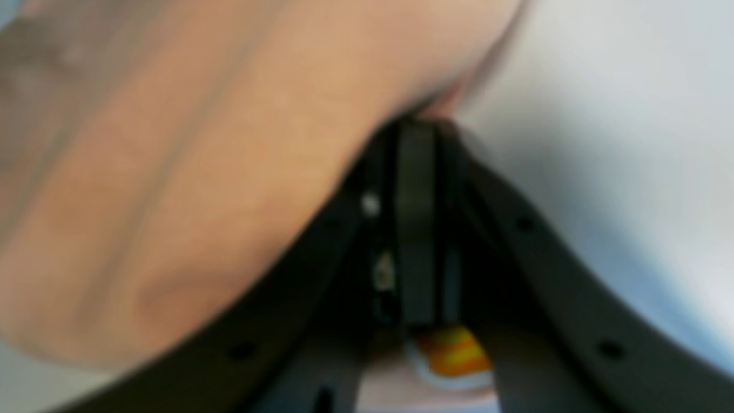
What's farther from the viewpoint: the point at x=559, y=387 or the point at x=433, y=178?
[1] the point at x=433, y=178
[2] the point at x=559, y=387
[1]
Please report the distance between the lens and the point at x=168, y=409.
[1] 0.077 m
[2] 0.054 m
[2]
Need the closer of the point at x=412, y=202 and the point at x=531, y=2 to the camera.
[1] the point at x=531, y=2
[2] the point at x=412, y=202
[2]
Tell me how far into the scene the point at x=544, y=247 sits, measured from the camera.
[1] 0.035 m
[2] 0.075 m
[2]
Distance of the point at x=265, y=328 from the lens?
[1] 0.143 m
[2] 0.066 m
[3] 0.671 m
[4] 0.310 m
[2]
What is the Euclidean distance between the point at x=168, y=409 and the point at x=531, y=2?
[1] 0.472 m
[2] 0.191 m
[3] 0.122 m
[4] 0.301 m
[3]
